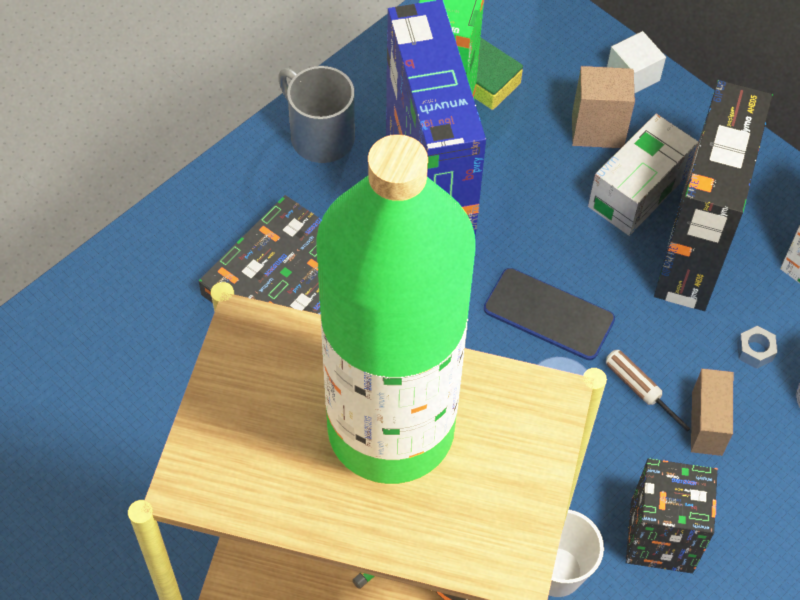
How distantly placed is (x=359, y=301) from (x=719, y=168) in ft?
2.81

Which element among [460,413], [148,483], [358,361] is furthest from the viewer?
[148,483]

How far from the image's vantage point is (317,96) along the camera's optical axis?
1.83 m

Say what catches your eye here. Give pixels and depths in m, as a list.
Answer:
- box (603,107): 1.769 m
- nut (758,338): 1.693 m

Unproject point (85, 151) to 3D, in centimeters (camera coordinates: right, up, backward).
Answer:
(-60.4, 28.5, -286.9)

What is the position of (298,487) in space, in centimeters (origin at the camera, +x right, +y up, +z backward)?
(-6.8, -12.6, -100.3)

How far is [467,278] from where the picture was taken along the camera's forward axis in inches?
32.44

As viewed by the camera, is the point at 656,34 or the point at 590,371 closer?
the point at 590,371

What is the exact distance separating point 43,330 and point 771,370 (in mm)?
824

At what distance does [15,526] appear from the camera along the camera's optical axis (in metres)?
1.57

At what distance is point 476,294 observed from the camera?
5.668 ft

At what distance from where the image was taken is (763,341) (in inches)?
66.62

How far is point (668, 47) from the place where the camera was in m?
2.15

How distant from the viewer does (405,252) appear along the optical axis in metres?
0.79

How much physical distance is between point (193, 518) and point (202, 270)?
0.78m

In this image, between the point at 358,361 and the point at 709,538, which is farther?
the point at 709,538

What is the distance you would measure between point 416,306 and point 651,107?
113.5cm

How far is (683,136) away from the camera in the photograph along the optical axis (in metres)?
1.76
